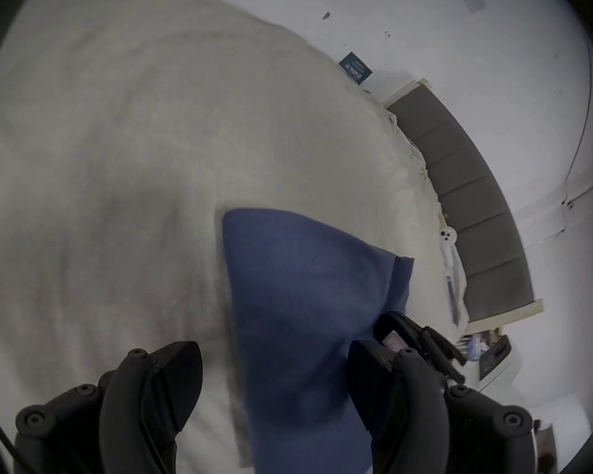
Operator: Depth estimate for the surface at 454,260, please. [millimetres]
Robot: 613 mm
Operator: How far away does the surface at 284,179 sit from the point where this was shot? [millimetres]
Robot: 186 mm
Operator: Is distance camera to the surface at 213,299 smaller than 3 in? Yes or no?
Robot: no
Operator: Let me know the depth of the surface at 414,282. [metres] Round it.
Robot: 0.33 m
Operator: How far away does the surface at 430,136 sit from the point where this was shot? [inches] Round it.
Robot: 31 in
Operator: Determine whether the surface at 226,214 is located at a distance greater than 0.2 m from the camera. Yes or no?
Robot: no
